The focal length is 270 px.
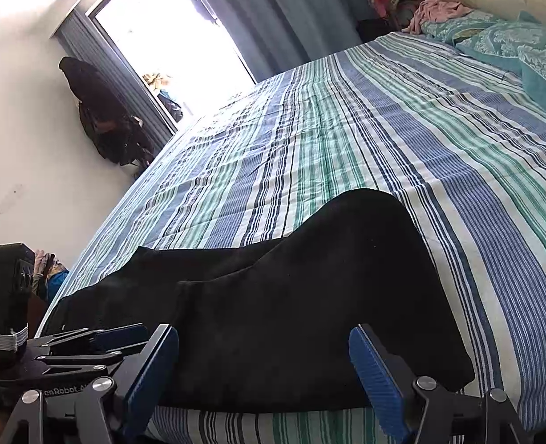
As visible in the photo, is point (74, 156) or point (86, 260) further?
point (74, 156)

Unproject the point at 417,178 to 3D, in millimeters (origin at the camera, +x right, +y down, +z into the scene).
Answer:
(177, -58, 303)

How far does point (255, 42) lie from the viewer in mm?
2042

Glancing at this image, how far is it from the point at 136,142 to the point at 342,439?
2.76 meters

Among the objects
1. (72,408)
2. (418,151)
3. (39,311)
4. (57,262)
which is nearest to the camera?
(72,408)

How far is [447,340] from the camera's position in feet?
0.40

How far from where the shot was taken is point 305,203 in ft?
1.21

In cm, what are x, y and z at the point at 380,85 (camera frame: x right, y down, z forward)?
(30.3, -39.4, 66.8)

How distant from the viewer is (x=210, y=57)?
266.8 centimetres

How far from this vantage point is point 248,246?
317mm

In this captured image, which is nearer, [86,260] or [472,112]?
[472,112]

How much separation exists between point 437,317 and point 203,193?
52.1 centimetres

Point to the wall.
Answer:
[28,124]

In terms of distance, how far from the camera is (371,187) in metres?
0.33

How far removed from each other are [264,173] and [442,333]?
0.43 meters

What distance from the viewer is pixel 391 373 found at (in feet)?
0.22

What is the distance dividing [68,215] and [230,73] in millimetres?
2218

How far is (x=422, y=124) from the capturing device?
1.332 ft
